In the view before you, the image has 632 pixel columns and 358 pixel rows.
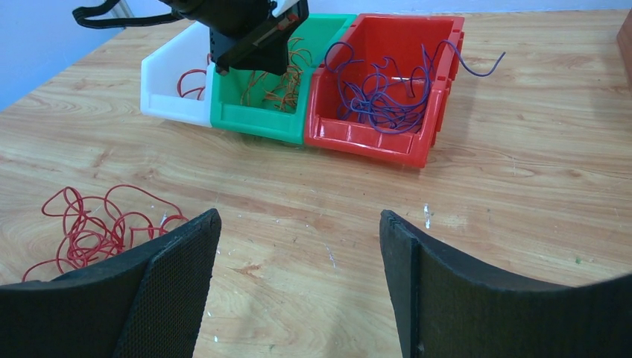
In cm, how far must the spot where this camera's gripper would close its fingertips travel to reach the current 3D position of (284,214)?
15.6

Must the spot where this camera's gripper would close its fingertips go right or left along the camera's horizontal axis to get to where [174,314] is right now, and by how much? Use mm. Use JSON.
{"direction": "left", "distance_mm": 37}

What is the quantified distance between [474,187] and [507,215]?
3.6cm

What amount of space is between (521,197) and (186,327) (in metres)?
0.277

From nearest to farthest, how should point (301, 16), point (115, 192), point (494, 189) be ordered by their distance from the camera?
point (301, 16)
point (494, 189)
point (115, 192)

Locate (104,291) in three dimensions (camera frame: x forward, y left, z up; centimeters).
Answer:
(6.6, 4.3, -2.4)

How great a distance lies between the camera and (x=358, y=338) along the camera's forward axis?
220mm

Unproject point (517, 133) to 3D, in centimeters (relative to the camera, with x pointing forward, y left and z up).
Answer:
(32.0, -20.6, 4.3)

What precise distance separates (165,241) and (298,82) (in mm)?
362

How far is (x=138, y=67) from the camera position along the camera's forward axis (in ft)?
1.929

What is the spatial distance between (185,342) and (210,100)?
0.303 metres

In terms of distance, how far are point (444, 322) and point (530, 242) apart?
216 mm

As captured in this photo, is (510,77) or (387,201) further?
(510,77)

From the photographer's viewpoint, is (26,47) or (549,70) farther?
(26,47)

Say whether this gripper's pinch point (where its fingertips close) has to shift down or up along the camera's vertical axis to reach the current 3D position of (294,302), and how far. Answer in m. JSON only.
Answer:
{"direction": "down", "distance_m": 0.076}

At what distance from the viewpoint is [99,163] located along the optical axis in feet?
1.336

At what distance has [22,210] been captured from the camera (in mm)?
372

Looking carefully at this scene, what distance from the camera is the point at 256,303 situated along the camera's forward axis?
0.817 ft

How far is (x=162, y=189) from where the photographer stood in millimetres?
355

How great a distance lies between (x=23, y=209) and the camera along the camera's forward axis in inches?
14.67

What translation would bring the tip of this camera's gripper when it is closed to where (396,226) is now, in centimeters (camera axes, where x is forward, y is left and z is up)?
(-2.8, -3.8, 0.1)

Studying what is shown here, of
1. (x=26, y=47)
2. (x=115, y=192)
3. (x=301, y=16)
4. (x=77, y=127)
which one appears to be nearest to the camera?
(x=301, y=16)

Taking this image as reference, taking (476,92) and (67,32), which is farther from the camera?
(67,32)

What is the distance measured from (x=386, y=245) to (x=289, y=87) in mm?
335

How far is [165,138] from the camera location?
1.375 ft

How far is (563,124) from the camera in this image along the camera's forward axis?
0.319 m

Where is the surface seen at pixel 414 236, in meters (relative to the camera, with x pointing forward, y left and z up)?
(0.108, -0.034, -0.020)
